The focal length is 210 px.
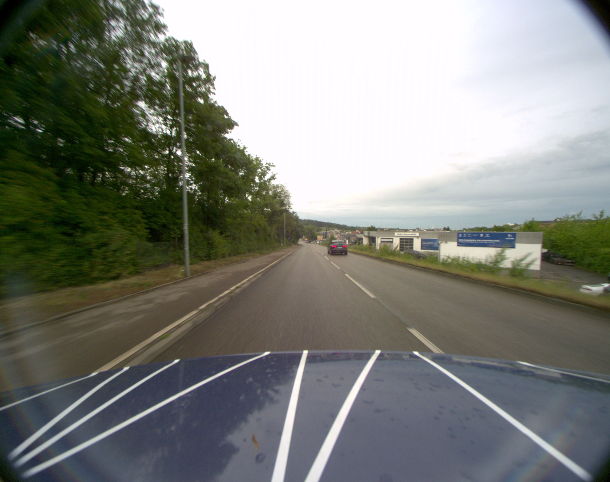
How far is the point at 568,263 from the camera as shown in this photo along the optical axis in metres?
35.9

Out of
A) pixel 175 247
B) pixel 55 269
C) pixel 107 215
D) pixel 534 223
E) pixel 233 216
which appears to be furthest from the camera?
pixel 534 223

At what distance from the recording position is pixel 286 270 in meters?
12.3

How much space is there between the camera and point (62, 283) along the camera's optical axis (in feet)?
18.7

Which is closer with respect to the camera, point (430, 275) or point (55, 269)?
point (55, 269)

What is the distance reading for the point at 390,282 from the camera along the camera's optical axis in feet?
27.1

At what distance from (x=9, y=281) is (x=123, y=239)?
2.75 metres

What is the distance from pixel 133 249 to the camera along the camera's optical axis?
756cm

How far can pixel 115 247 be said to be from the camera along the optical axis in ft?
22.9

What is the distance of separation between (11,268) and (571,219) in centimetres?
7116

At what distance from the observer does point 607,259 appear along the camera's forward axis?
93.6 feet

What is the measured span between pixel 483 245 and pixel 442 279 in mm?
27183

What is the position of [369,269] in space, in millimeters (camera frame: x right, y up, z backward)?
(3573, -1474, -12035)

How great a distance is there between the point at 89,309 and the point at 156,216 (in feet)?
22.9

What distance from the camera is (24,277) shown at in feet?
15.7

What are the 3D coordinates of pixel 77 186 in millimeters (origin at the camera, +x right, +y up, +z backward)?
(-7972, 1977, -7468)

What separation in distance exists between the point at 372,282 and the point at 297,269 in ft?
17.4

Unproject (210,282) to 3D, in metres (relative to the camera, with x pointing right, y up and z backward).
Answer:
(-3.68, -1.51, -8.27)

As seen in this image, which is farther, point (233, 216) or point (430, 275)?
point (233, 216)

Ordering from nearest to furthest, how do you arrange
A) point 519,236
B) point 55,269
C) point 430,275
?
point 55,269 → point 430,275 → point 519,236

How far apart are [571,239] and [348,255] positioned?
44262mm

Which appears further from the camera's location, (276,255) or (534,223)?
(534,223)

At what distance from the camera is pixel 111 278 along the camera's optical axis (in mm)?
6680
